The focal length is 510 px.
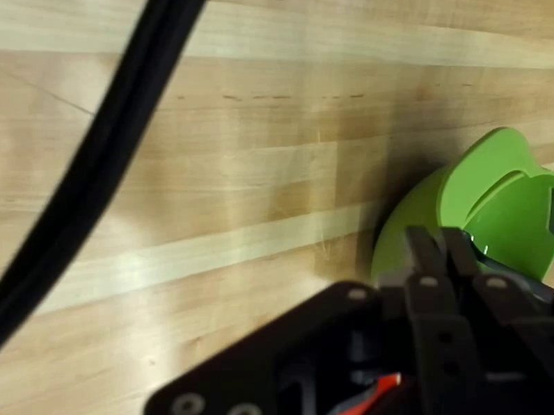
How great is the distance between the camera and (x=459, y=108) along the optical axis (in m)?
0.395

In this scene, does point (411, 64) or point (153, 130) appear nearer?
point (153, 130)

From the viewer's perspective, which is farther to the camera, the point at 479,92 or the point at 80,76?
the point at 479,92

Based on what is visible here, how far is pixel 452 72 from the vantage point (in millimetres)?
370

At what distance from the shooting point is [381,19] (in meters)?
0.308

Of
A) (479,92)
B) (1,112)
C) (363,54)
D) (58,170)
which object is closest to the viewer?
(1,112)

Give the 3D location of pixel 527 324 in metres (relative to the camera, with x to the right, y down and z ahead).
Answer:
(0.050, 0.024, 0.097)

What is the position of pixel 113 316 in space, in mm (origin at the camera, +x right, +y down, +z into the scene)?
(-89, 61, 298)

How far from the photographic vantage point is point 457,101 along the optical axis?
38.9cm

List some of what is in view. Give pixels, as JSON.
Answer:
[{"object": "green bowl", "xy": [415, 206]}]

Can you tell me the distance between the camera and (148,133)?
0.855 ft

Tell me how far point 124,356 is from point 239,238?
0.315 feet

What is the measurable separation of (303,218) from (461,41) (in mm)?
174

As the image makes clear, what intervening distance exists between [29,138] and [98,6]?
0.063 meters

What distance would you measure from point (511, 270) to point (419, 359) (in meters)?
0.384

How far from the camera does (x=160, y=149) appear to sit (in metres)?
0.267

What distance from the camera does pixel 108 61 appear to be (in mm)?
234

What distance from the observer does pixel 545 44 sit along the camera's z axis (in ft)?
1.402
